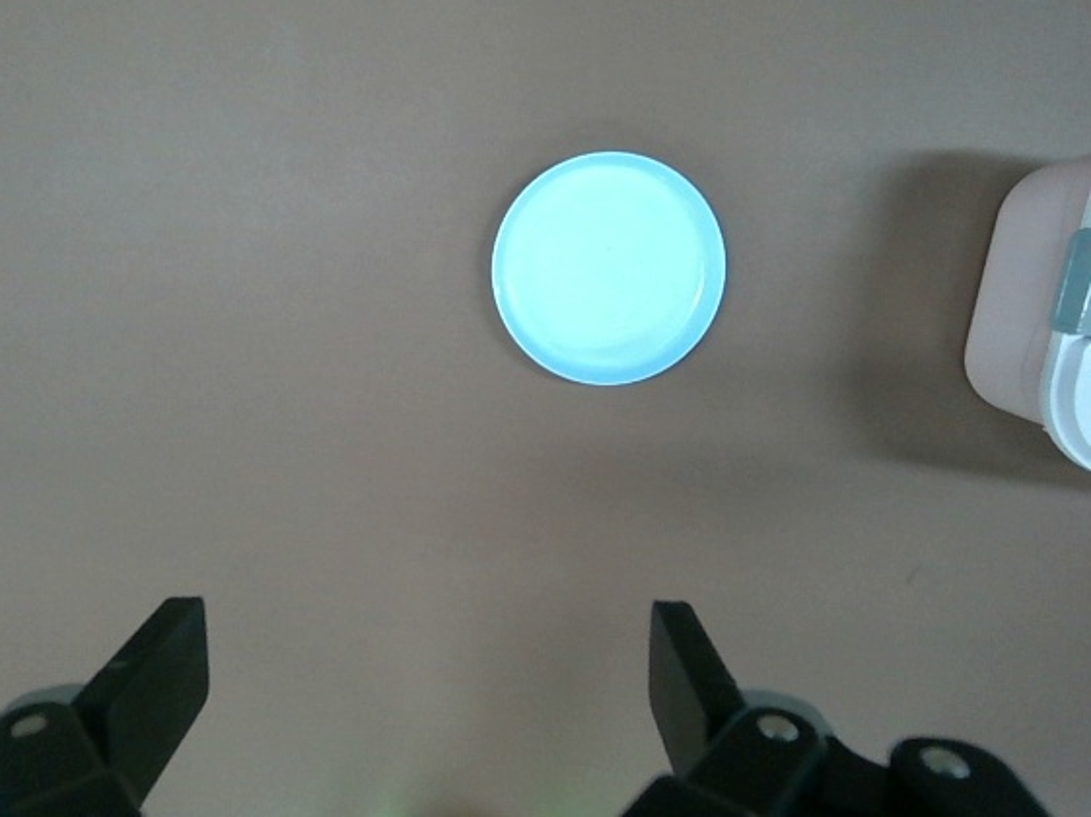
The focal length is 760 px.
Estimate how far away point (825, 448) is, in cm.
63.7
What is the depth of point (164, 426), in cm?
66.0
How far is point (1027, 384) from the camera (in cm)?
52.6
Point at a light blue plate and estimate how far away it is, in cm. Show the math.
Pixel: (609, 263)
Opposite edges: (492, 268), (724, 268)
Size in the image = 724 − 492 = 232 px
Physical size ≈ 18.6 cm
Distance = focal length × physical size / size in the image = 760 × 18.6 / 232 = 60.9 cm
